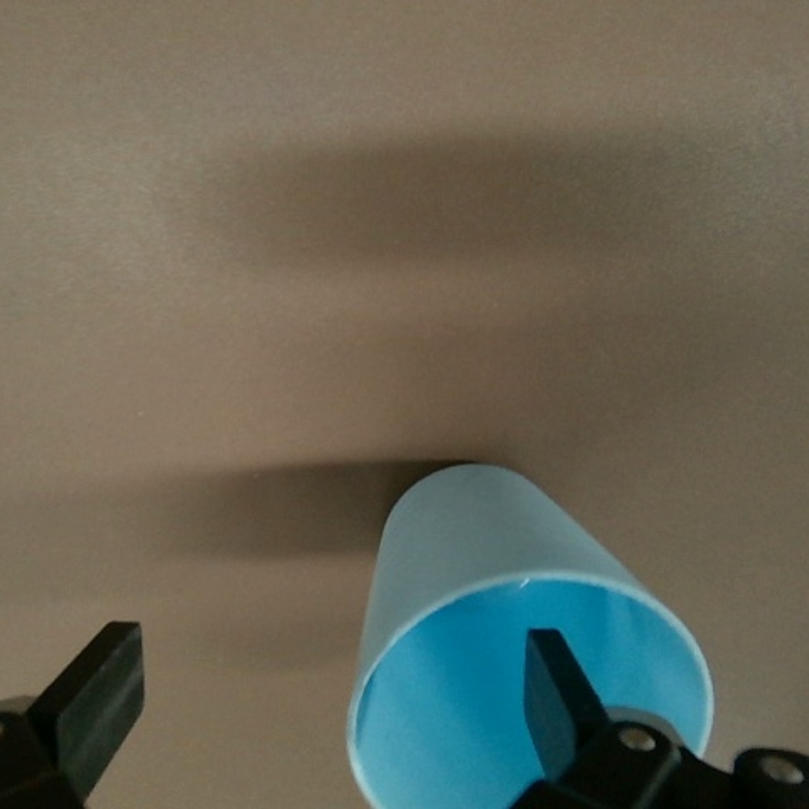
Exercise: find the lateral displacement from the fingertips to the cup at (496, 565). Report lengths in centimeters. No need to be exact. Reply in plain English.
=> The left/right displacement of the cup at (496, 565) relative to the tool tip is 4 cm right.
